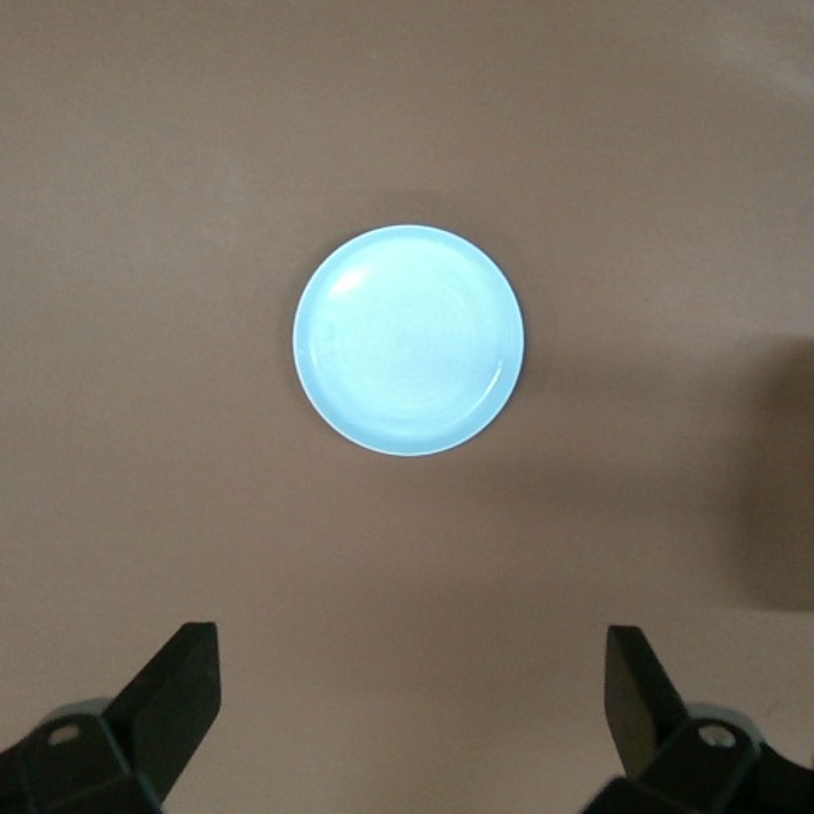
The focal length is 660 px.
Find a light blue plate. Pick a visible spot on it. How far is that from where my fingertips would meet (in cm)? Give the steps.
Where the fingertips would meet: at (411, 662), depth ≈ 16.4 cm
Light blue plate: at (407, 329), depth ≈ 54.1 cm
Ahead = object depth − fingertip depth = 54.1 − 16.4 = 37.7 cm
Right of the fingertips ≈ -2.7 cm
Down from the fingertips ≈ -13.2 cm
Distance = √(ahead² + right² + down²) = √(37.7² + (-2.7)² + (-13.2)²) = 40.0 cm
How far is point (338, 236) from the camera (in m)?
0.530
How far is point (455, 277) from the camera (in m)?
0.536
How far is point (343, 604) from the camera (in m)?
0.582
